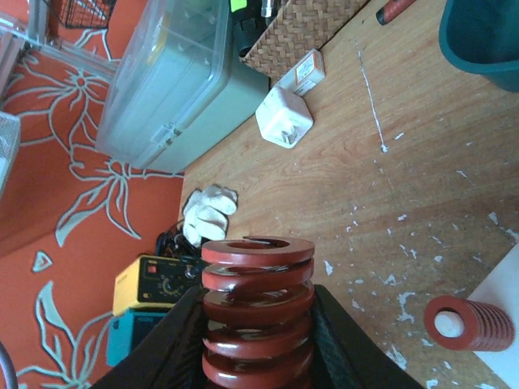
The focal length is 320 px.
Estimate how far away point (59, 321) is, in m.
0.627
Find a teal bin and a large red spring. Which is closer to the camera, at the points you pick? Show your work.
Teal bin: pixel (478, 28), depth ≈ 24.8 cm
Large red spring: pixel (258, 301), depth ≈ 7.6 cm
Compare the depths: 7.6 < 24.8
Closer to the camera: large red spring
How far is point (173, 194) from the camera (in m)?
0.841
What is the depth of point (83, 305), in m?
0.658
